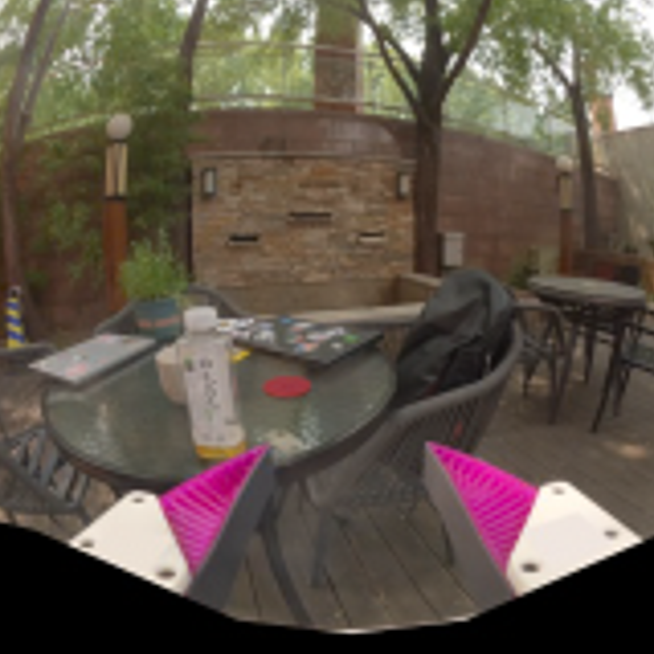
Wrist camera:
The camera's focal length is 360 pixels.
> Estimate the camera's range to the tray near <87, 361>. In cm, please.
Roughly 68 cm.
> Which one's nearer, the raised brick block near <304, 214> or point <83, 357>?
Point <83, 357>.
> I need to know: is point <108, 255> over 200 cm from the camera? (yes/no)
Yes.
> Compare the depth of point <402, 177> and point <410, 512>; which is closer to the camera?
Point <410, 512>.
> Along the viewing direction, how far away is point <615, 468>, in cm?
Roughly 107 cm.
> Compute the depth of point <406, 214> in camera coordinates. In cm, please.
Roughly 384 cm.
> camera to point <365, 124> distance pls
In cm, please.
Roughly 356 cm.
